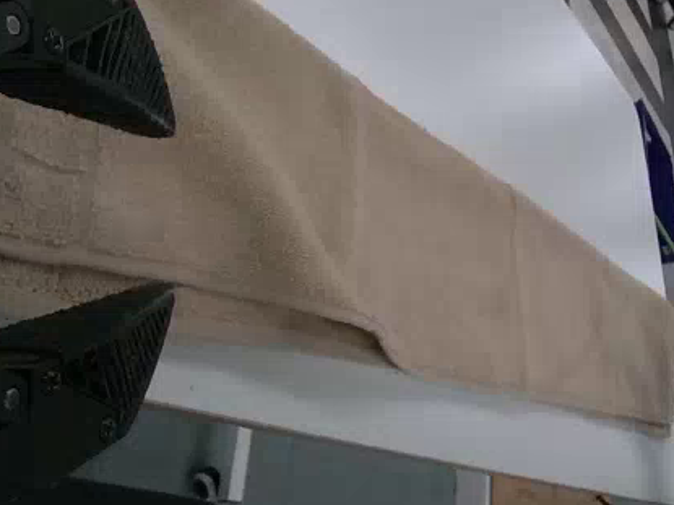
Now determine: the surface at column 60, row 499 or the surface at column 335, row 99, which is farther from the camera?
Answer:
The more distant is the surface at column 60, row 499.
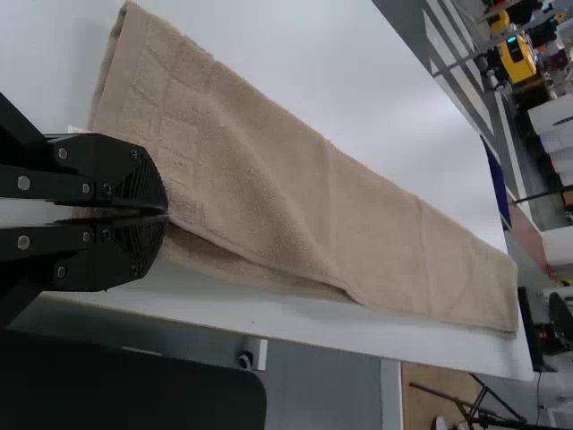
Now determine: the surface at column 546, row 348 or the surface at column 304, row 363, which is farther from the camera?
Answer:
The more distant is the surface at column 546, row 348.
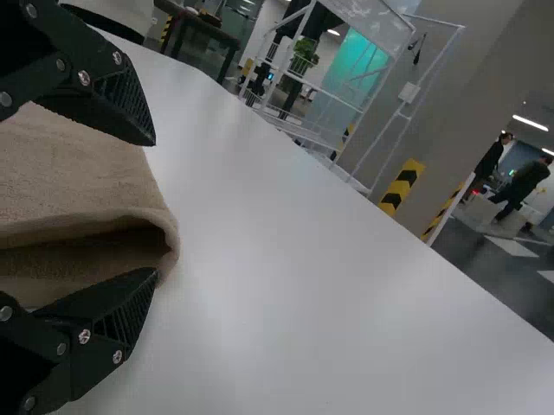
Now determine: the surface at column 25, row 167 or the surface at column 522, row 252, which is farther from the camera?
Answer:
The more distant is the surface at column 522, row 252.
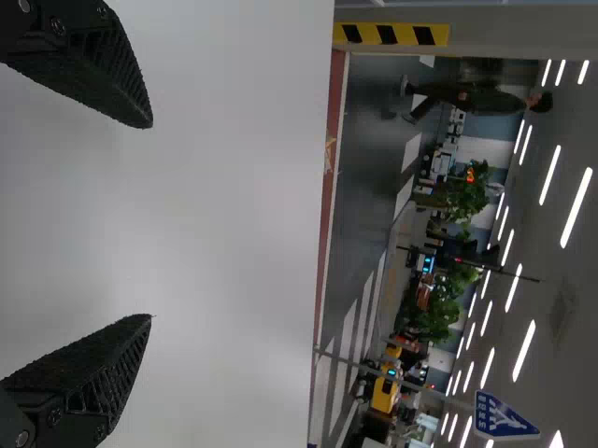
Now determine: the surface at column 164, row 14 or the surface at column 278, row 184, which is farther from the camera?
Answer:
The more distant is the surface at column 278, row 184.
